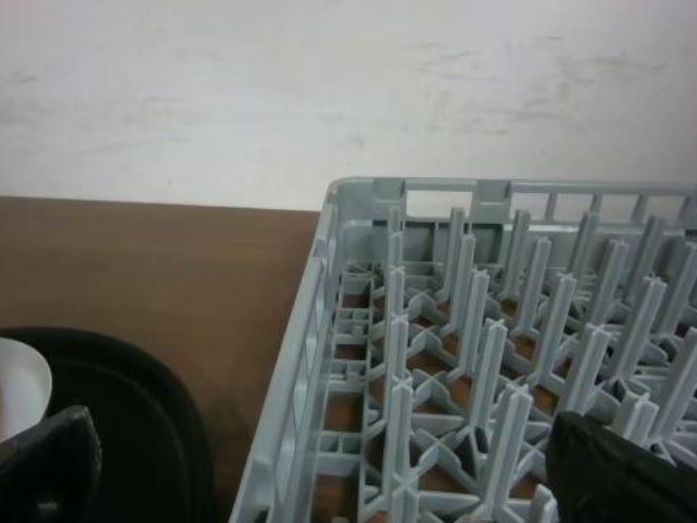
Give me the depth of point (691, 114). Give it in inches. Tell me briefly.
Looking through the camera, point (691, 114) is about 21.6 inches away.
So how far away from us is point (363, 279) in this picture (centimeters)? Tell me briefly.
Point (363, 279) has a depth from the camera of 46.2 centimeters.
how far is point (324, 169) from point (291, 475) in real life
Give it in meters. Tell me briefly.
As the crow flies, point (291, 475) to point (324, 169) is 0.462 meters.
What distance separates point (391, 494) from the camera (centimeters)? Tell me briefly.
Point (391, 494) sits 24.5 centimeters from the camera.
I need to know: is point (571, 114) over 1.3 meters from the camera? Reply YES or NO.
NO
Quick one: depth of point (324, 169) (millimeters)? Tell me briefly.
The distance from the camera to point (324, 169) is 617 millimeters.
